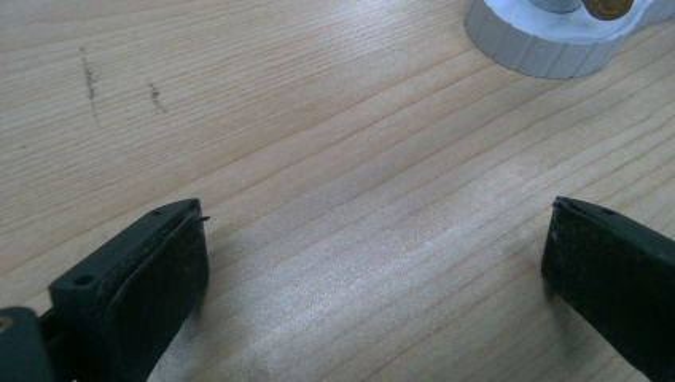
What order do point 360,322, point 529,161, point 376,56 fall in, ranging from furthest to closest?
point 376,56 → point 529,161 → point 360,322

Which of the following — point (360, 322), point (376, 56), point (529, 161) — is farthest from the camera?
point (376, 56)

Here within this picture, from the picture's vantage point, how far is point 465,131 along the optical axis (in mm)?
116

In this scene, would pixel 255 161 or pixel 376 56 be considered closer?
pixel 255 161

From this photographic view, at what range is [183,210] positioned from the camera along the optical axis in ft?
0.254

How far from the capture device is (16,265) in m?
0.097

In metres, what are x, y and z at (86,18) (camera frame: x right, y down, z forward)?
(-0.105, -0.072, 0.143)

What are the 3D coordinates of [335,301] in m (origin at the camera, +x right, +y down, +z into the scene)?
(-0.001, 0.029, 0.092)

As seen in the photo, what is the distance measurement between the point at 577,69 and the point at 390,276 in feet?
0.335

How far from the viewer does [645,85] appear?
125 millimetres

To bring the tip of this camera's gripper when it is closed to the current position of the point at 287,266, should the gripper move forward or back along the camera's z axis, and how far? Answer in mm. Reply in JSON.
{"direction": "back", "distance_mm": 17}

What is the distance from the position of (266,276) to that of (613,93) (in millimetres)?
136

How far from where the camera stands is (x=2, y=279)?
9.5 centimetres

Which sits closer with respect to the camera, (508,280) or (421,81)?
(508,280)

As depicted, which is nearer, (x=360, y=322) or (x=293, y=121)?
(x=360, y=322)

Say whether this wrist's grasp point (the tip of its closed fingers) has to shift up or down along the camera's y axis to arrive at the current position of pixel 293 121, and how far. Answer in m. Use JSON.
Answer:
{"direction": "up", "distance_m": 0.031}

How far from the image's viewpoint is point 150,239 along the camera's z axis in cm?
6.6

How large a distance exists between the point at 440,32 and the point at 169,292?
0.132 m

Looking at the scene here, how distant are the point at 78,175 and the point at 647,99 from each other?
19.5 centimetres

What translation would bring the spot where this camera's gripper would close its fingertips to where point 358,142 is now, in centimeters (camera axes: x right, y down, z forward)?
(-0.3, -2.4, 0.1)

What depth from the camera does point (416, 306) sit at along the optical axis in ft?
0.300

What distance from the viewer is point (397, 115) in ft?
0.392

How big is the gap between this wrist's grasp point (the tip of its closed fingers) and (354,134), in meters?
0.027

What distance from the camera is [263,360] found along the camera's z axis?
0.282ft

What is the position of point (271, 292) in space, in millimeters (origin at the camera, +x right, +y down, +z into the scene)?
(-18, 27, 93)

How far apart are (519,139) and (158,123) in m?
0.123
